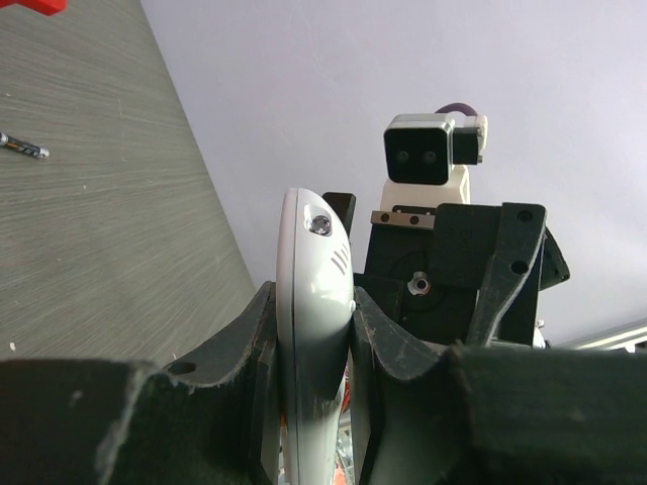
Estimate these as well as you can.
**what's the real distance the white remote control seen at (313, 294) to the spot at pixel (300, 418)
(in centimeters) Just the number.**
3.4

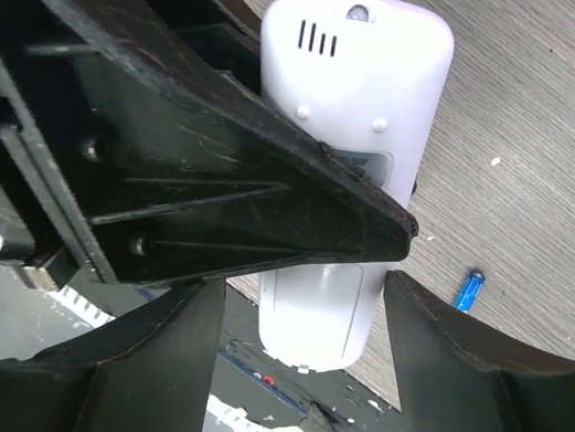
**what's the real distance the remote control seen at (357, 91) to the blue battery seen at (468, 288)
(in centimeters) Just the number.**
21.8

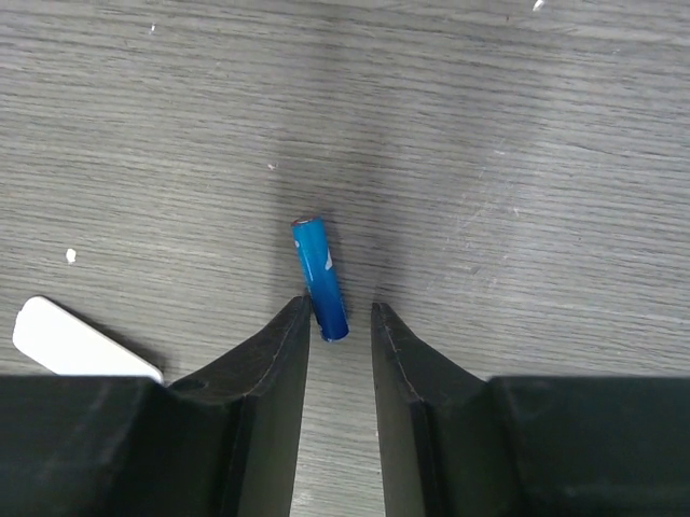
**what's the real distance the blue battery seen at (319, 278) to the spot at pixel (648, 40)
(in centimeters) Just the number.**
11.8

